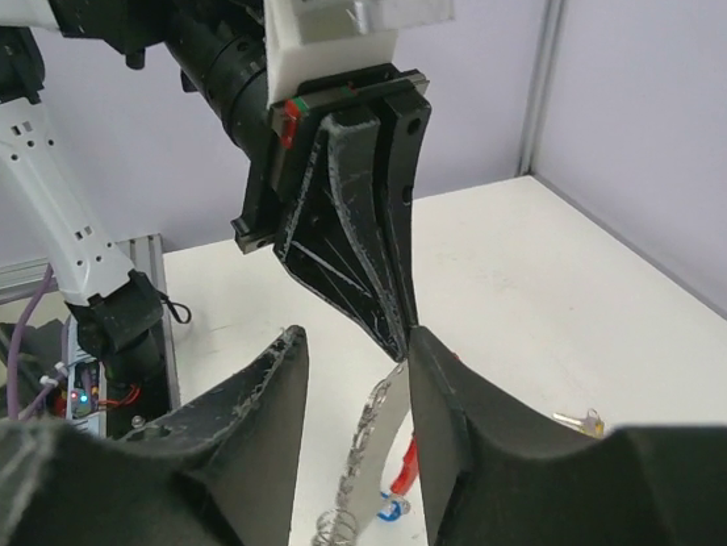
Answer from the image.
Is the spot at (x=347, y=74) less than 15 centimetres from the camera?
no
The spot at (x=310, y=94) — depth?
approximately 19 centimetres
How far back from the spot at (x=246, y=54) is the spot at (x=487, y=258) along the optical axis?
approximately 57 centimetres
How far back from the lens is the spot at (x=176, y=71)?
approximately 73 centimetres
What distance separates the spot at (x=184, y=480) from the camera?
approximately 5 centimetres
